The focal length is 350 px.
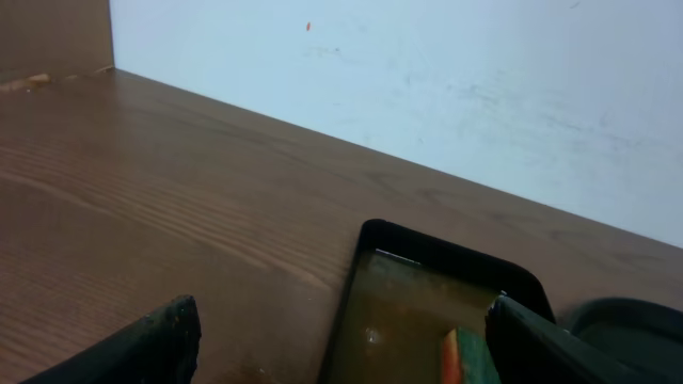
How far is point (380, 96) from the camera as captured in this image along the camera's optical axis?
55.9 centimetres

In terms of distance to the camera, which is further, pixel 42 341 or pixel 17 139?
pixel 17 139

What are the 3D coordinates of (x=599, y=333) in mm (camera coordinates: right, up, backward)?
(261, -144, -352)

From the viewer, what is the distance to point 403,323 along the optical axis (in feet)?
0.990

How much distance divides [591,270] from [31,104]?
77.6cm

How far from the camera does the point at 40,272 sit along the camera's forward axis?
25.8 centimetres

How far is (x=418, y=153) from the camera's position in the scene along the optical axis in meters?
0.592

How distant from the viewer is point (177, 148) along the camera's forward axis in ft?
1.481

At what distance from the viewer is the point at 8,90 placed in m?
0.468

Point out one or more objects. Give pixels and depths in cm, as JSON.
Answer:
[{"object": "rectangular dark pan", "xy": [428, 266], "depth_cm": 37.0}, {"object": "pale wall", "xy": [428, 86], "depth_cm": 53.7}]

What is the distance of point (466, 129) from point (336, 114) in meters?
0.214

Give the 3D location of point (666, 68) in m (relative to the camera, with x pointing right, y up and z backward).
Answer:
(0.435, 0.168, -0.464)

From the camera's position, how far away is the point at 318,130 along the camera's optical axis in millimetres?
609

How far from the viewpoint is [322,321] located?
0.286 metres

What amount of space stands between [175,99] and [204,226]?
1.091ft

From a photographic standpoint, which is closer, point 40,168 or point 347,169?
point 40,168

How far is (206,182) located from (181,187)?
0.093ft

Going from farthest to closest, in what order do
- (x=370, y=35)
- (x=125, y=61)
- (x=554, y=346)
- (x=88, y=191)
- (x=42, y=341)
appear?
(x=125, y=61)
(x=370, y=35)
(x=88, y=191)
(x=42, y=341)
(x=554, y=346)
